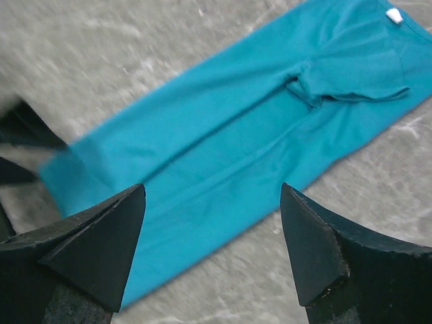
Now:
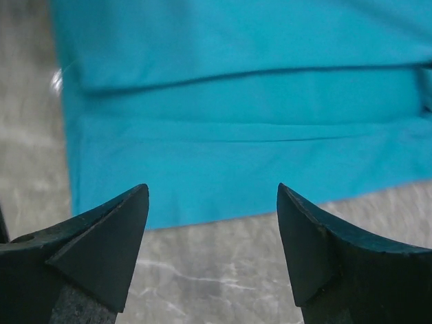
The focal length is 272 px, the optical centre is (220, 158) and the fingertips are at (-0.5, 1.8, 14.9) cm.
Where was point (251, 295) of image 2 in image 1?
[248, 318]
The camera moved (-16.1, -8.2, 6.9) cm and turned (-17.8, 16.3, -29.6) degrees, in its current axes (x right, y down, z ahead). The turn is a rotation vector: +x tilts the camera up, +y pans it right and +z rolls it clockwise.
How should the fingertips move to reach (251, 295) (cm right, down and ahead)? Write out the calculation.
Match in image 1: (248, 318)
Lens distortion: small
Without the rotation = (248, 318) rotated by (17.8, -16.3, 29.6) degrees = (117, 201)
Parallax in x = 117 - 251 = -134 px
Pixels from centre = 117 - 220 = -103 px
Depth = (focal length * move right - pixels from centre * move ahead) / parallax = (272 * (-16.1) - (-103) * 6.9) / (-134) = (-4379.2 - (-710.7)) / (-134) = -3668.5 / (-134) = 27.4 cm
Right of the camera ~ 3.1 cm
Down from the camera ~ 14.0 cm
From the fingertips = (right, down, depth) - fingertips = (3.1, 14.0, 27.4) - (-0.5, 1.8, 14.9) = (3.6, 12.2, 12.5) cm
Between the fingers? no
